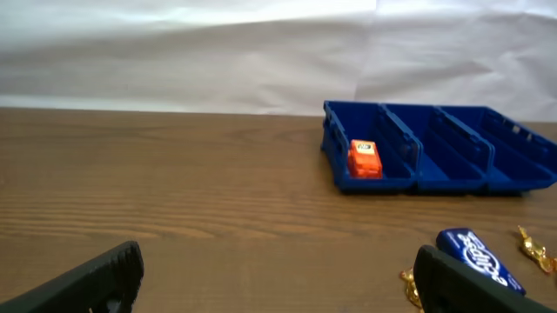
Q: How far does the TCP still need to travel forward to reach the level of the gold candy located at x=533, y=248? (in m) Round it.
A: 0.18 meters
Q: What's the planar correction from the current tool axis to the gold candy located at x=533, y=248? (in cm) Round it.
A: Right: 28 centimeters; down: 16 centimeters
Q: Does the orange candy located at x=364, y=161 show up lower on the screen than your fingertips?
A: No
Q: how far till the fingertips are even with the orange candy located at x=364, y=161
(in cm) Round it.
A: 29 centimeters
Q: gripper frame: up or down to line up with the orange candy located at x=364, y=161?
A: Down
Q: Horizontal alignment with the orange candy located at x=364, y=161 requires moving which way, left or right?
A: Right
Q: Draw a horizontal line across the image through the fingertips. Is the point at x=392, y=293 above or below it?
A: Below
